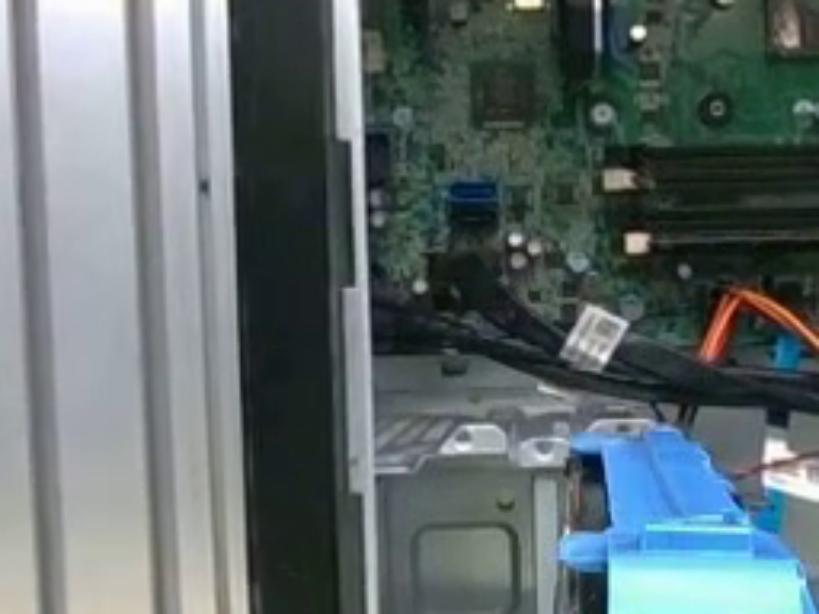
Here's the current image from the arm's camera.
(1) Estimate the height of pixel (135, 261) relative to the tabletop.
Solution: Measured up from the tabletop, pixel (135, 261) is at 0.0 centimeters.
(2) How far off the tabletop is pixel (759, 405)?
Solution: Measured up from the tabletop, pixel (759, 405) is at 6.7 centimeters.
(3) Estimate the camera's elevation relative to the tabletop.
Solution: The camera is 44.3 centimeters above the tabletop.
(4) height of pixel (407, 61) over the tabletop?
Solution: Relative to the tabletop, the height of pixel (407, 61) is 1.8 centimeters.
